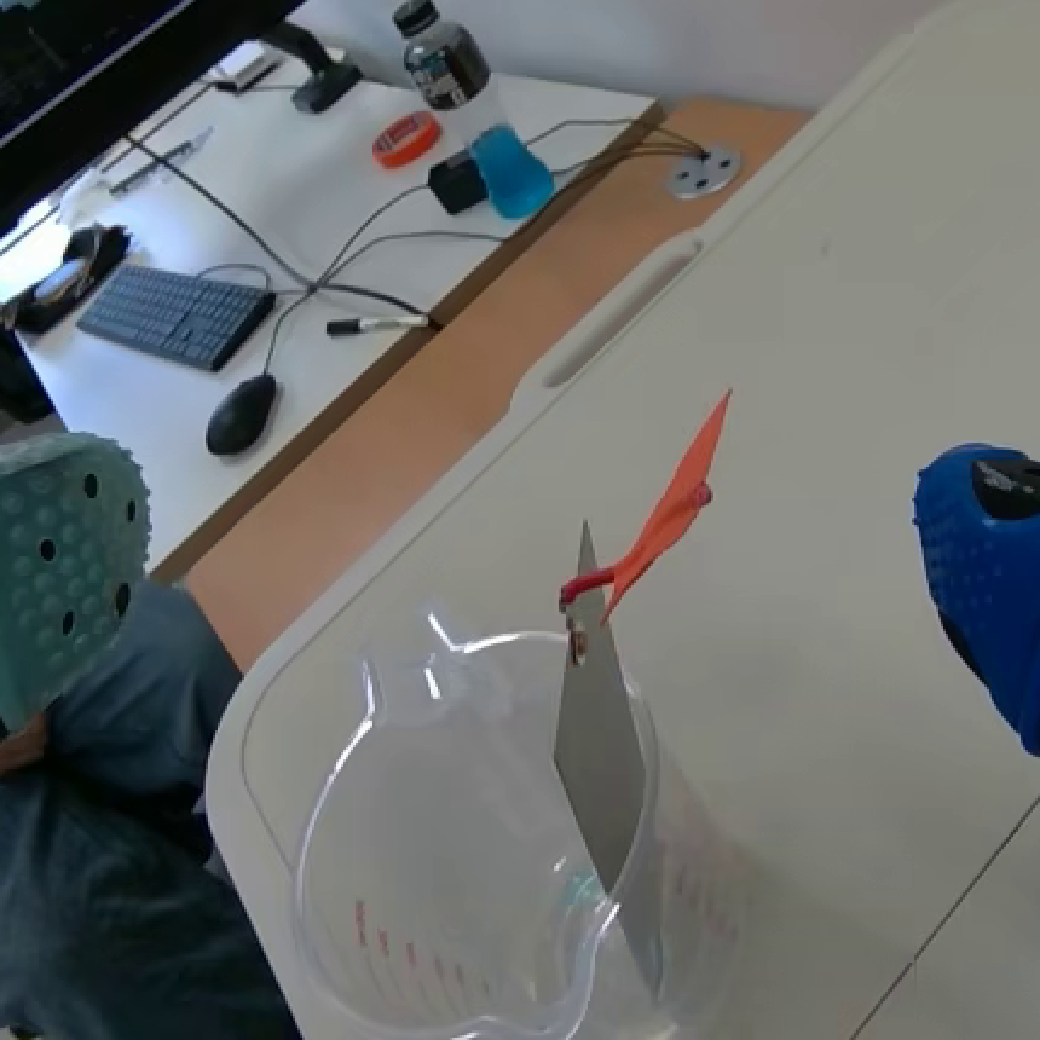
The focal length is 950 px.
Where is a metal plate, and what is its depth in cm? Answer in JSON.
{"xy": [692, 180], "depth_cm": 89.1}
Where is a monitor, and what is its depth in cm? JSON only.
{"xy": [15, 18], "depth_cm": 106.4}
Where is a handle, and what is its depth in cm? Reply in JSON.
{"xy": [666, 264], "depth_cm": 47.3}
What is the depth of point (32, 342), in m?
1.340
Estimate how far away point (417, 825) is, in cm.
24.7
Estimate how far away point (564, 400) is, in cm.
42.2
